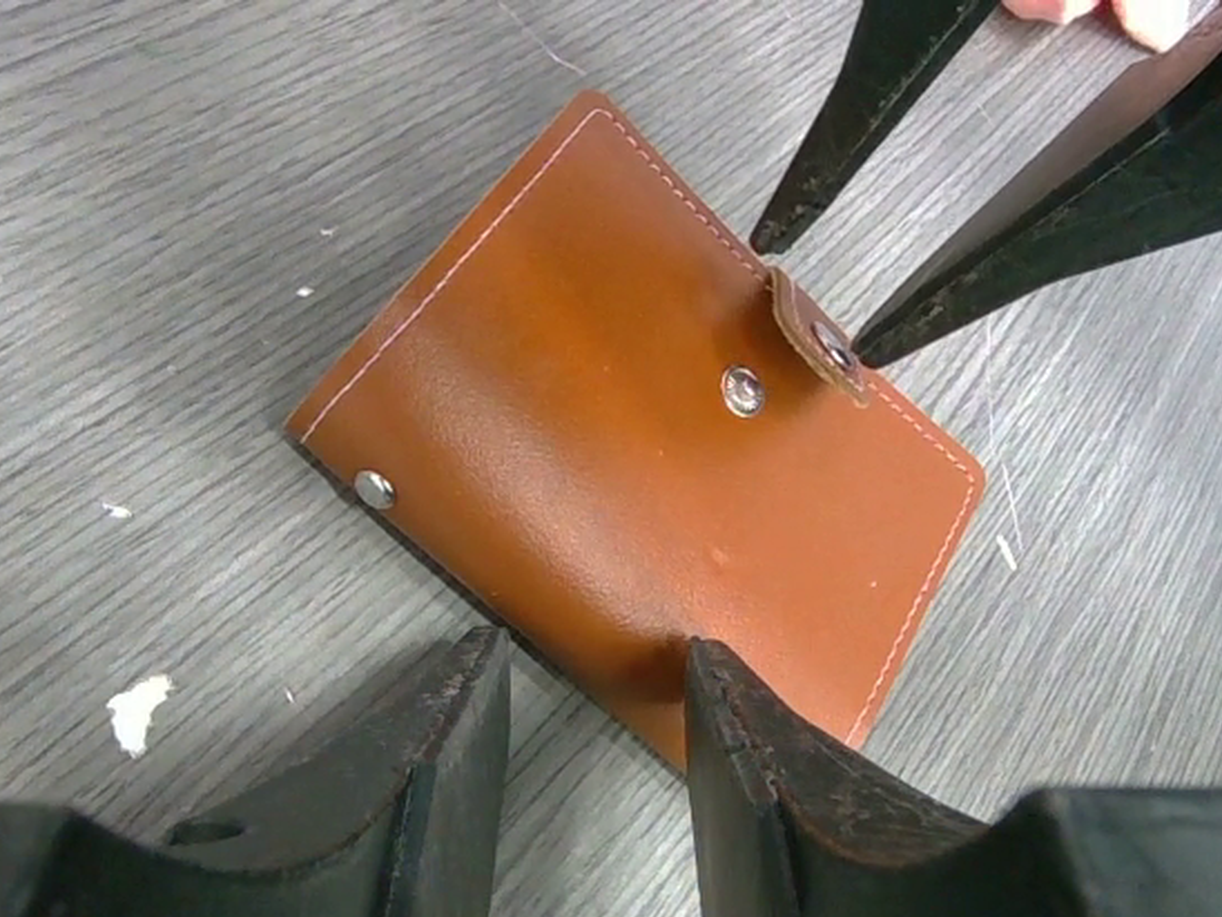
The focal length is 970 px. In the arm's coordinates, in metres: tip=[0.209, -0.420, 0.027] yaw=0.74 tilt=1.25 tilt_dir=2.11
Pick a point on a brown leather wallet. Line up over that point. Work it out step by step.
Brown leather wallet: at (605, 413)
Spot straight below the gripper: (592, 656)
Gap right in the image ≈ -0.004 m
Gap up in the image ≈ 0.036 m
Image right, in the arm's axes = (cos(yaw), sin(yaw)) = (cos(0.74), sin(0.74)) = (0.738, 0.674)
Image up, in the arm's axes = (-sin(yaw), cos(yaw)) = (-0.674, 0.738)
Move = gap right × image right + gap up × image up = -0.004 × (0.738, 0.674) + 0.036 × (-0.674, 0.738) = (-0.027, 0.024) m
New position = tip + move = (0.209, -0.420) + (-0.027, 0.024) = (0.182, -0.396) m
Distance to move = √((-0.027)² + 0.024²) = 0.036 m
Lined up before the move (within 0.02 m)? 0.036 ≥ 0.02, so no
